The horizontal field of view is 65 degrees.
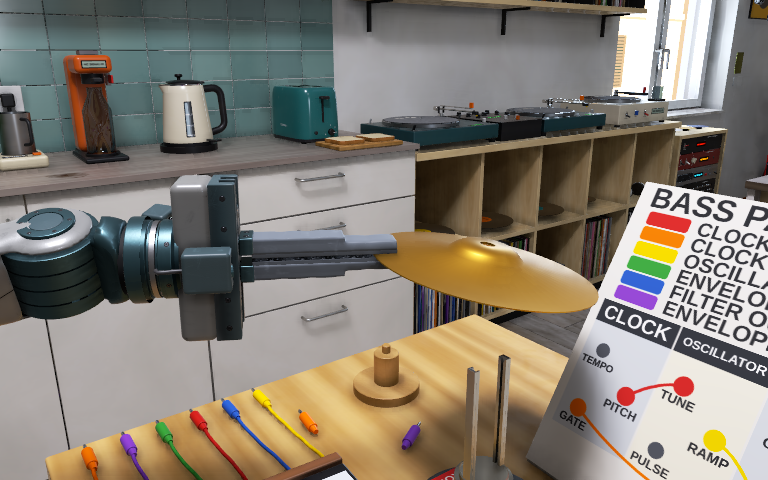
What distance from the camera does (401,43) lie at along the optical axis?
2.653 meters

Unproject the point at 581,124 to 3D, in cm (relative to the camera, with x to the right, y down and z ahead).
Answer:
(91.8, -53.7, 282.2)

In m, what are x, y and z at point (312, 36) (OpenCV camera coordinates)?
(-0.282, -0.802, 2.391)

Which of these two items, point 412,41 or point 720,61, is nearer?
point 412,41

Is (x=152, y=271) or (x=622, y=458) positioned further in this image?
(x=622, y=458)

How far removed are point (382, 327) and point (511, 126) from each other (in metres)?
1.012

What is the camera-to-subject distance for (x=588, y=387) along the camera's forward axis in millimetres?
579

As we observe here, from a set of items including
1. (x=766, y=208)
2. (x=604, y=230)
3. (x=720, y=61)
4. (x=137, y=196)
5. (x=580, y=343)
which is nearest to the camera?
(x=766, y=208)

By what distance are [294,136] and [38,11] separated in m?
0.856

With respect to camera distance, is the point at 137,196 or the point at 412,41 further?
the point at 412,41

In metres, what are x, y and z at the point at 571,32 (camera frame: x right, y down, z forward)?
(1.015, -1.124, 3.286)

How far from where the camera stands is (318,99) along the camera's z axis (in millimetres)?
2099

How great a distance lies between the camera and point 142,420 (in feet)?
5.838

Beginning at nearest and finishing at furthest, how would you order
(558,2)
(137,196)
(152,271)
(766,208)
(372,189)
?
(152,271)
(766,208)
(137,196)
(372,189)
(558,2)

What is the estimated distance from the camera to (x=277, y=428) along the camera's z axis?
25.93 inches

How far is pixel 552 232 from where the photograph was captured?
3.165 meters

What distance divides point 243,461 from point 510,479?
0.266 metres

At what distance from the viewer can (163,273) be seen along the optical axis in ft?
1.495

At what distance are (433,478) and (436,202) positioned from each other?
7.360ft

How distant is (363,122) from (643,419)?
222.7cm

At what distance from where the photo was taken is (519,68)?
3117 mm

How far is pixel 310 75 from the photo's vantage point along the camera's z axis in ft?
7.957

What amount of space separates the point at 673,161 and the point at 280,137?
7.523 feet
